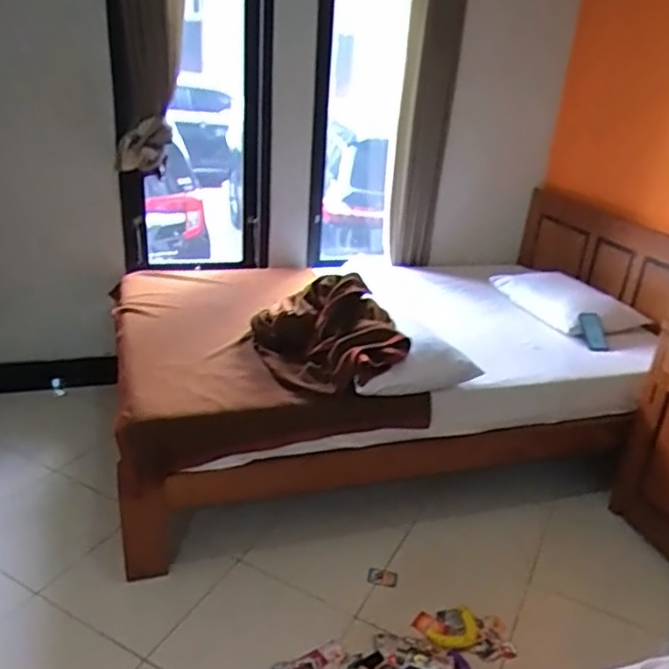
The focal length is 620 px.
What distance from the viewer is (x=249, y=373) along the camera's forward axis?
1.955 meters

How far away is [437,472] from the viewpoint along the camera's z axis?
81.57 inches

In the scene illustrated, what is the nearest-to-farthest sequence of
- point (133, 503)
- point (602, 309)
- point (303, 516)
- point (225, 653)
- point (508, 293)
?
point (225, 653) < point (133, 503) < point (303, 516) < point (602, 309) < point (508, 293)

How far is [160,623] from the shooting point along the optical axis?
1736mm

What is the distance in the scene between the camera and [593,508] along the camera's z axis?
2.158 meters

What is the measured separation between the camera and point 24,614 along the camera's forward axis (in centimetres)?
158.7

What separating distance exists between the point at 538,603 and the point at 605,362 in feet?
2.811

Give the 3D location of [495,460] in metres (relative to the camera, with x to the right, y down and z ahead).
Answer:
(0.545, 0.426, 2.108)

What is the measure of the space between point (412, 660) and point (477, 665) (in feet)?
0.581

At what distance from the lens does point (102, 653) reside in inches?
60.68

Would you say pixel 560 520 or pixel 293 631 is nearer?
pixel 293 631

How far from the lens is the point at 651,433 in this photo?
6.755 feet

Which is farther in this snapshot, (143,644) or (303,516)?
(303,516)

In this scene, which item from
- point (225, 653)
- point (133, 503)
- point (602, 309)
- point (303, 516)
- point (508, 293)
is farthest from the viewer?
point (508, 293)

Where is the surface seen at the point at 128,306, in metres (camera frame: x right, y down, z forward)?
(-0.775, -0.104, 2.337)

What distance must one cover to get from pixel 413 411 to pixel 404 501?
1.198 ft

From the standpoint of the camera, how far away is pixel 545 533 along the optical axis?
2.038 metres

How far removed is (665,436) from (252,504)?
4.396 feet

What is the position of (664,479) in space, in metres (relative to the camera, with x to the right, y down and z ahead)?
(1.070, 0.470, 2.017)

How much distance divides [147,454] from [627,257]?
2.075 metres

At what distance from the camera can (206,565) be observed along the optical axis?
6.001ft

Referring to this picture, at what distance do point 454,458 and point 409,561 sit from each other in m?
0.358
